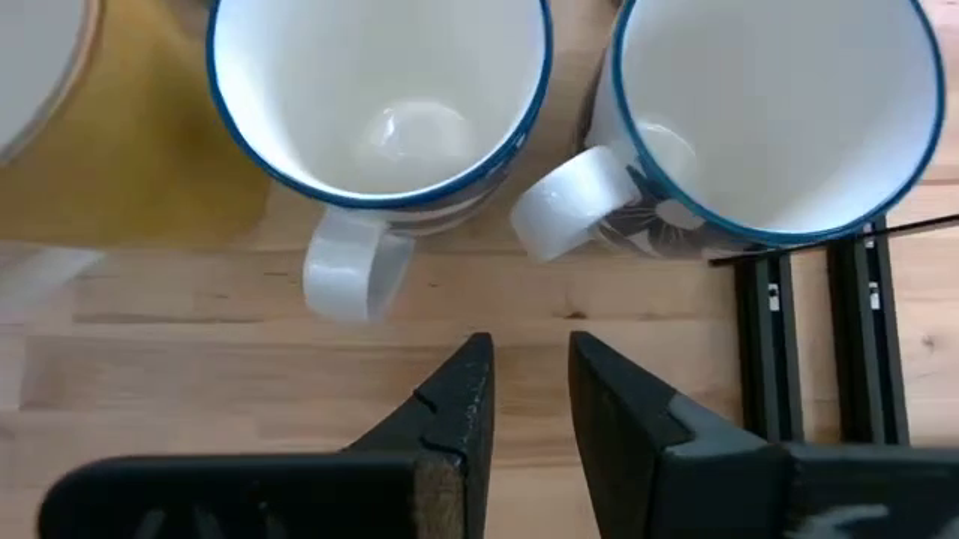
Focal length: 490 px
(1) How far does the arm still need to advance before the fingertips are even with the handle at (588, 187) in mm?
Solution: Estimated 26 mm.
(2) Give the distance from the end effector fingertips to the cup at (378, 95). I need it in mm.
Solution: That's about 134 mm.
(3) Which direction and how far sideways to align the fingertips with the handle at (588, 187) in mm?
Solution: It's 14 mm to the right.
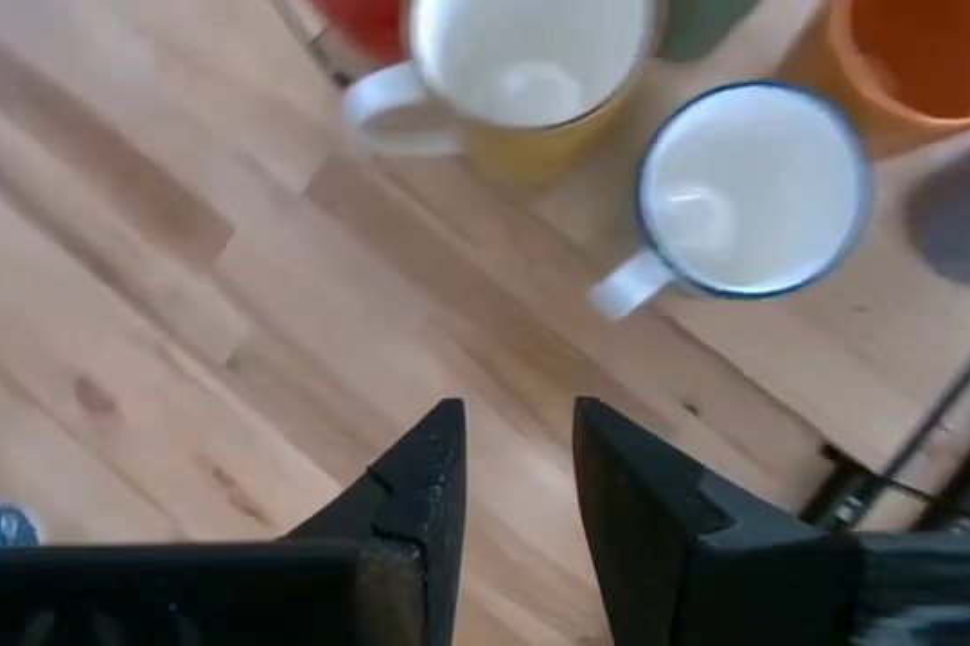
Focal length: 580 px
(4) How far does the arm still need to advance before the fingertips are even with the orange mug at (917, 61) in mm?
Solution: Estimated 215 mm.
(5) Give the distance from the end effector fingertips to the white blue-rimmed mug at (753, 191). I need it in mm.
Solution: That's about 225 mm.
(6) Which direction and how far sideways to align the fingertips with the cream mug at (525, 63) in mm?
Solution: It's 11 mm to the right.
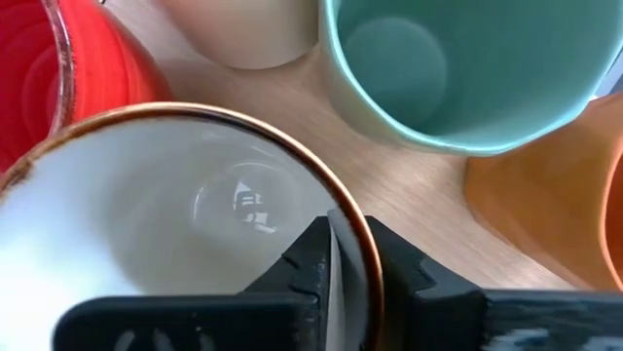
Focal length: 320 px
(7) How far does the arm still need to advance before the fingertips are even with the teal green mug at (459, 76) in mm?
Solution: Estimated 77 mm.
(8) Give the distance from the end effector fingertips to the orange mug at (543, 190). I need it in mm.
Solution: That's about 78 mm.
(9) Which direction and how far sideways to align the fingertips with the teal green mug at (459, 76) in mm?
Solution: It's 64 mm to the right.
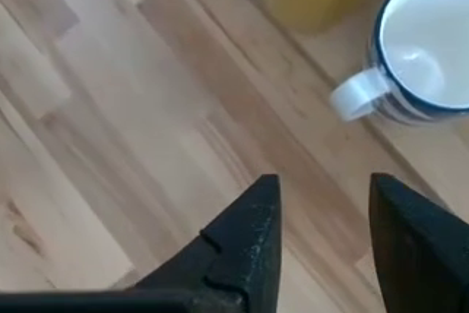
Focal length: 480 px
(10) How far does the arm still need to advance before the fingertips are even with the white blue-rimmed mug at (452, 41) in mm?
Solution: Estimated 217 mm.
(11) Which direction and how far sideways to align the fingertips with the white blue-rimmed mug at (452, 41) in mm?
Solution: It's 101 mm to the right.
